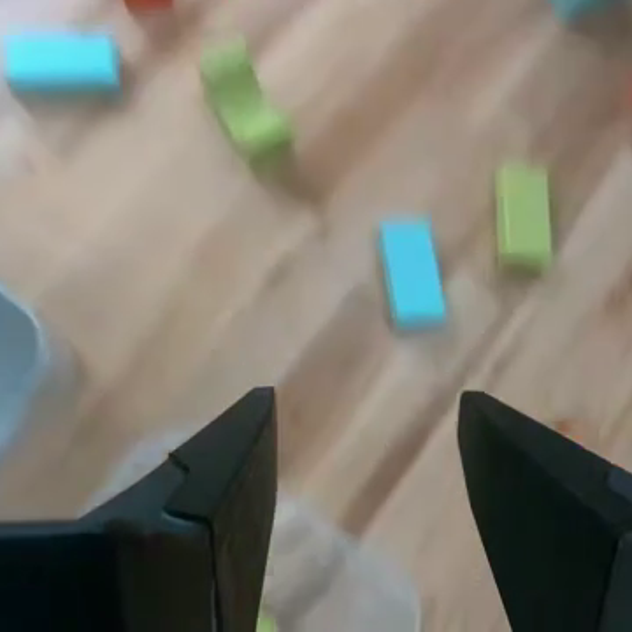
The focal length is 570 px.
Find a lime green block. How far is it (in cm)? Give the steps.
Position in the image: (524, 181)
Edges: (522, 165), (525, 265)
Size in pixels = sqrt((525 - 522)^2 + (265 - 165)^2) = 100 px
True size: about 6.5 cm
Distance = focal length * true size / size in pixels = 570 * 6.5 / 100 = 37.0 cm
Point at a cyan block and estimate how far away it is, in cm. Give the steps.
Position in the image: (58, 62)
Edges: (6, 63), (118, 63)
Size in pixels = 118 - 6 = 112 px
True size: about 6.2 cm
Distance = focal length * true size / size in pixels = 570 * 6.2 / 112 = 31.6 cm
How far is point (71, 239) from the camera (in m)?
0.32
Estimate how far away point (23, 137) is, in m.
0.33
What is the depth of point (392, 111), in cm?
36.5
